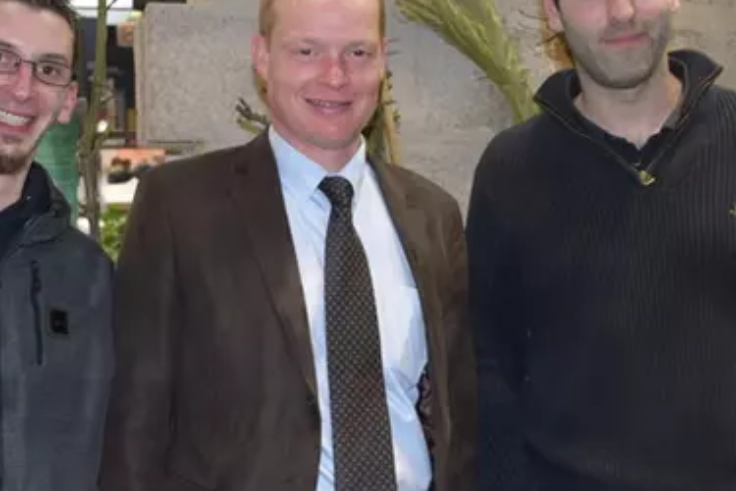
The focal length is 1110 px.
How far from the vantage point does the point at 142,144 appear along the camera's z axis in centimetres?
280

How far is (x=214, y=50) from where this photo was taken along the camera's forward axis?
2893mm

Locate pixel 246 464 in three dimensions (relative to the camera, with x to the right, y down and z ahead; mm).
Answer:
(-170, 305, 1553)

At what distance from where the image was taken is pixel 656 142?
5.71ft

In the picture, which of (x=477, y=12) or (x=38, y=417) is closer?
(x=38, y=417)

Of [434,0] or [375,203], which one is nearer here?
[375,203]

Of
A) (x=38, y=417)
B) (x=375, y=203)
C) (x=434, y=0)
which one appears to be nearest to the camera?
(x=38, y=417)

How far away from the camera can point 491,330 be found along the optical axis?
1841 mm

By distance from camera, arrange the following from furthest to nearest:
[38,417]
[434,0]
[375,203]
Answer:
[434,0], [375,203], [38,417]

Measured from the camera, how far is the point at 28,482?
1.46 metres

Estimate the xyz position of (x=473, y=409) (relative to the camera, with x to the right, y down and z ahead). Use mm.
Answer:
(171, 264, 1806)

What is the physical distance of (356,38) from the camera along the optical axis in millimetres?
1647

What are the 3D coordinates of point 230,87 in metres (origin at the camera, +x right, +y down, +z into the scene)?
(-0.36, -0.41, 2.90)

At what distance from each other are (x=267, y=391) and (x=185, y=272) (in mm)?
209

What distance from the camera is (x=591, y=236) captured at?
1.73 metres

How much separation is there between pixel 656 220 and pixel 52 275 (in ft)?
2.94

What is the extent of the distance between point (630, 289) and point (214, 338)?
630 mm

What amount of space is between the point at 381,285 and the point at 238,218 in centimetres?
24

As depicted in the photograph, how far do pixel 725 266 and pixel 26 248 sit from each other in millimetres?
1025

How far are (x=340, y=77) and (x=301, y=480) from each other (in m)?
0.58

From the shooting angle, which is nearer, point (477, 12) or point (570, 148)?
point (570, 148)

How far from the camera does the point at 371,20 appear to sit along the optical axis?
5.50ft

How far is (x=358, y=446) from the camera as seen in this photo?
1603 millimetres
